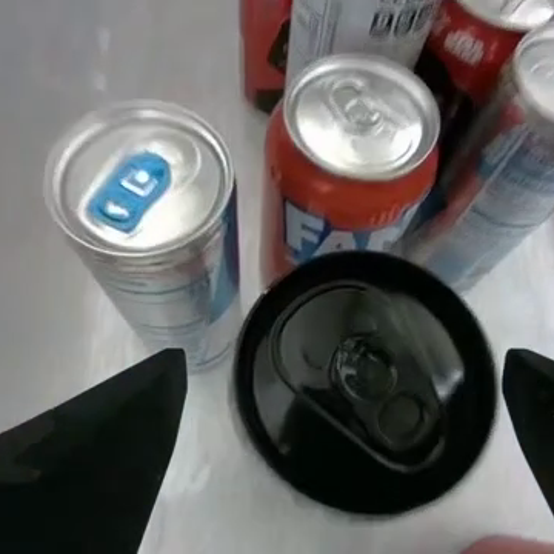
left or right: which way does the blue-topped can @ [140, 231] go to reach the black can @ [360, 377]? right
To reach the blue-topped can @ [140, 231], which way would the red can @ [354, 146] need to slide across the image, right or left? left
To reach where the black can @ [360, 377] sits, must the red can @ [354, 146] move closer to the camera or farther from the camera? closer
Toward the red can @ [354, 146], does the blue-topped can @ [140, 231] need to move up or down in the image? up
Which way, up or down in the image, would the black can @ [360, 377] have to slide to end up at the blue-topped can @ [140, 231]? up
